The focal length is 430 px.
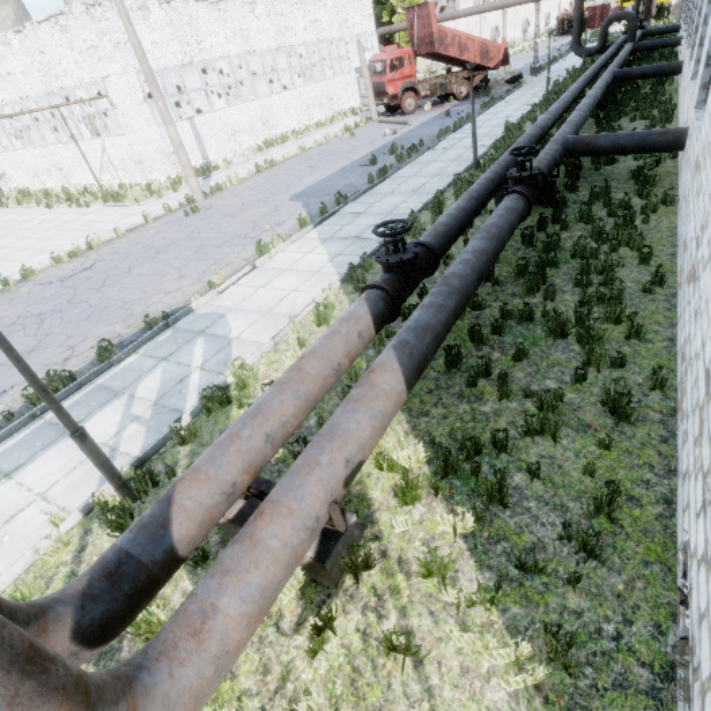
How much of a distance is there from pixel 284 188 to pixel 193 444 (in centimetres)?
1484

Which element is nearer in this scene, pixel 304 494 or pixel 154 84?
pixel 304 494

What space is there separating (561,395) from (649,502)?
5.45 ft

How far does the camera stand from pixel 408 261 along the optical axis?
683 cm

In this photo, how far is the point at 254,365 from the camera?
8031mm

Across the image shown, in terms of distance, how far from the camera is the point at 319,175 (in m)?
19.6

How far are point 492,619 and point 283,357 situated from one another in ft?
17.0

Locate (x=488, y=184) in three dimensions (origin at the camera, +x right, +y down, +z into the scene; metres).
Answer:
(3.16, -4.04, 9.97)

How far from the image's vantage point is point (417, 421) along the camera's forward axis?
6.01m

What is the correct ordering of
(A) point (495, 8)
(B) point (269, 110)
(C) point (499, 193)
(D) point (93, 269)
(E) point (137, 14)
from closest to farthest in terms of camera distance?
(C) point (499, 193) → (D) point (93, 269) → (E) point (137, 14) → (B) point (269, 110) → (A) point (495, 8)

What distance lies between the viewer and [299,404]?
16.7 feet

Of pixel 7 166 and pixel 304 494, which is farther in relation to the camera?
pixel 7 166

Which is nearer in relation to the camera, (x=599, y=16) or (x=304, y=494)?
(x=304, y=494)

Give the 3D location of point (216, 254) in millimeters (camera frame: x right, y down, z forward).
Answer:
(-4165, -3074, 13461)

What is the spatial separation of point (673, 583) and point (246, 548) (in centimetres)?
375

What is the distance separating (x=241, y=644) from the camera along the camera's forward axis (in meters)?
3.23

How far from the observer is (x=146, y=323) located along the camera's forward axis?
9928mm

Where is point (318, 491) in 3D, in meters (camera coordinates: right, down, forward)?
(-0.32, 1.22, 3.92)

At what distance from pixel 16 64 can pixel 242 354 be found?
27.3m

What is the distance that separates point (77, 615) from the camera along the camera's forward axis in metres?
3.37

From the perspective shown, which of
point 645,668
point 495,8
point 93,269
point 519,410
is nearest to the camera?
point 645,668

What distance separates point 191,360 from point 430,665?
6780 millimetres

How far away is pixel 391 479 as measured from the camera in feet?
17.5
